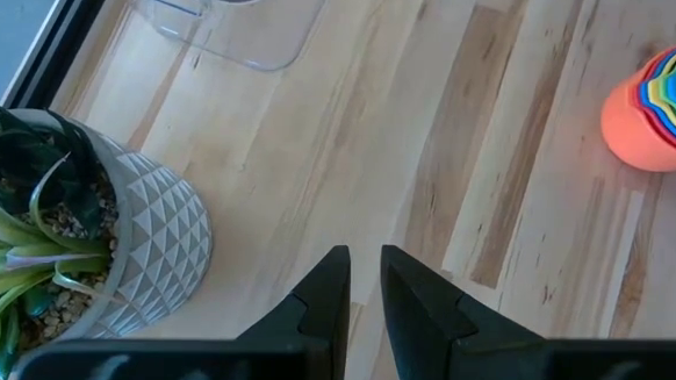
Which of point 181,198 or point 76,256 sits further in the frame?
point 181,198

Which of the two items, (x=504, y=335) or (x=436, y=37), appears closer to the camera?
(x=504, y=335)

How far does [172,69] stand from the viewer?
33.2cm

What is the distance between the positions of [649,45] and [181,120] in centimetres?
40.6

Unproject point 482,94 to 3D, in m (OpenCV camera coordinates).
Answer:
(0.122, -0.080, 0.320)

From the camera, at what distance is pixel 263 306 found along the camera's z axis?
292 mm

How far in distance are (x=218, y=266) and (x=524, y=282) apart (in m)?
0.240

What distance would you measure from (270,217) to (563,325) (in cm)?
24.1

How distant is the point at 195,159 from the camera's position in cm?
31.6

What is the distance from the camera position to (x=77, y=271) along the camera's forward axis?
6.57 inches

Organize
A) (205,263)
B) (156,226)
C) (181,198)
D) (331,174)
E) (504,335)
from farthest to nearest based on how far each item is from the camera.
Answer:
1. (331,174)
2. (205,263)
3. (181,198)
4. (156,226)
5. (504,335)

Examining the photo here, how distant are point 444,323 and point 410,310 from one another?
0.015 m

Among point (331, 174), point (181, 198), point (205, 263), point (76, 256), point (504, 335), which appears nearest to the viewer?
point (504, 335)

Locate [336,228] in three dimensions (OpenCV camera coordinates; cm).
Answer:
(-0.2, 3.1, 30.2)

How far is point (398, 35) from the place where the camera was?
13.09 inches

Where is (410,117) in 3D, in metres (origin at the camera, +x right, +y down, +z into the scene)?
(0.061, -0.060, 0.318)

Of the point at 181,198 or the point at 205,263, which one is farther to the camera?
the point at 205,263

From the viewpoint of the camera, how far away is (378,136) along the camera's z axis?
0.315 m

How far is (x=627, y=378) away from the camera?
1.42 inches

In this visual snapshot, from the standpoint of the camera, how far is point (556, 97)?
1.041 ft

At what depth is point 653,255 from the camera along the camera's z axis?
0.290 metres

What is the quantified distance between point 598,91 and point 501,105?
0.272 ft

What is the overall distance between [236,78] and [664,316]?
15.34 inches
